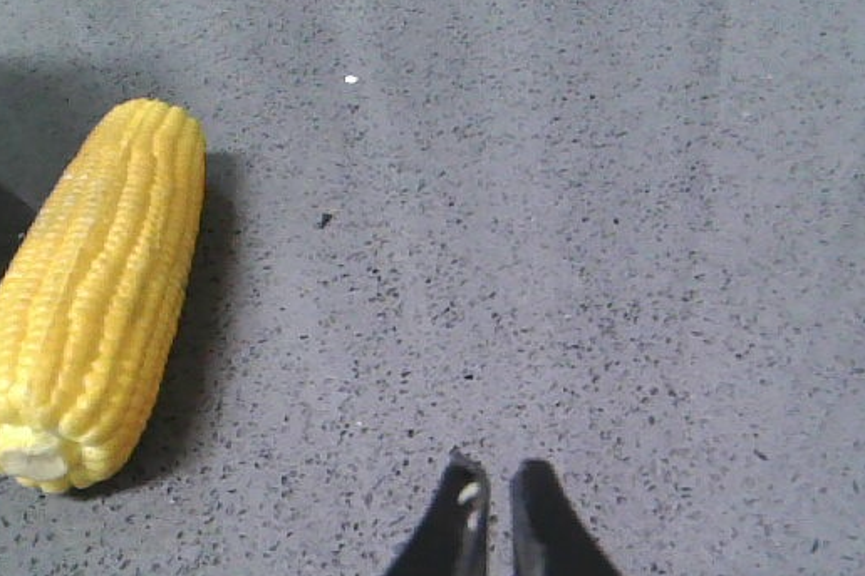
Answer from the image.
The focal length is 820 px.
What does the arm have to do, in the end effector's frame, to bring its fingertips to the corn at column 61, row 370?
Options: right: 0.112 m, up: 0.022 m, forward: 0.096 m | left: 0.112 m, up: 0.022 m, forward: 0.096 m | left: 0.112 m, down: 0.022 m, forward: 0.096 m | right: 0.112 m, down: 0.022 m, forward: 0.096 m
left: 0.112 m, down: 0.022 m, forward: 0.096 m
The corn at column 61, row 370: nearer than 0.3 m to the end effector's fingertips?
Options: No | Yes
Yes
